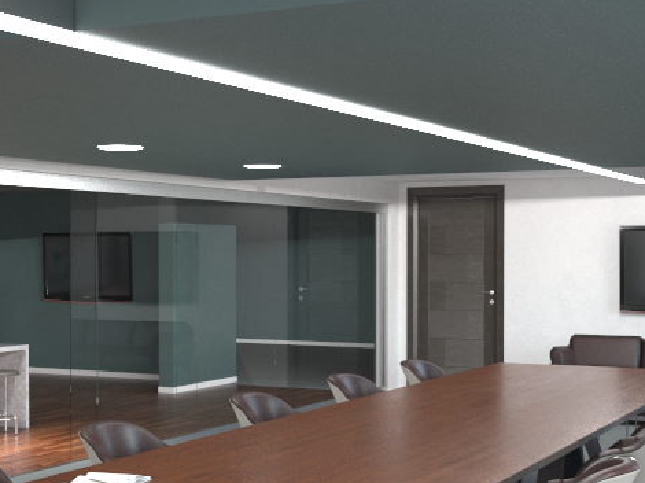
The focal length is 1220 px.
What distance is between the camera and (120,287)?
8.39m

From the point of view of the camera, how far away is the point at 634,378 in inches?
292

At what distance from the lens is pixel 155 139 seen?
609 centimetres

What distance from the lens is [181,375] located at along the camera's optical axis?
358 inches

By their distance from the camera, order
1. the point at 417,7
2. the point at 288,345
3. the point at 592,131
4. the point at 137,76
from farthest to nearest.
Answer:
the point at 288,345
the point at 592,131
the point at 137,76
the point at 417,7

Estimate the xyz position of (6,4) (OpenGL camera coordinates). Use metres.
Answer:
(-0.76, 0.57, -2.90)

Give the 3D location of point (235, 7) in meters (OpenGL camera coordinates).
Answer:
(-0.21, 0.56, -2.93)

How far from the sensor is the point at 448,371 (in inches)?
491

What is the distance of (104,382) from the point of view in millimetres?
8226

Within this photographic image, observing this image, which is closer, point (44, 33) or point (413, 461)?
point (44, 33)

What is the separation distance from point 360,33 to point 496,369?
5.01m

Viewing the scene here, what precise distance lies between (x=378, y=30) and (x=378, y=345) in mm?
9398

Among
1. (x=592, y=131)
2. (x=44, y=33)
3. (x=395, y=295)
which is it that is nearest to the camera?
(x=44, y=33)

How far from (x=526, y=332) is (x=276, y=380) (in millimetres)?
2929

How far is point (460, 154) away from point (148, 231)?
104 inches

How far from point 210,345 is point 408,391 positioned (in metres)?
3.14

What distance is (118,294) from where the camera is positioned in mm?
8374

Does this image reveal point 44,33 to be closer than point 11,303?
Yes

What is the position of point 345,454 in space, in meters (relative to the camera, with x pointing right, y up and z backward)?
(0.08, -0.80, -4.53)

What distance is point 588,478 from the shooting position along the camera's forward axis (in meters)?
3.97

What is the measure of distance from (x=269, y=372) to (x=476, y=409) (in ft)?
15.2

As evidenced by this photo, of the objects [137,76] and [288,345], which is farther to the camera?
[288,345]

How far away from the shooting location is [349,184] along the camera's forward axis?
11.6 metres
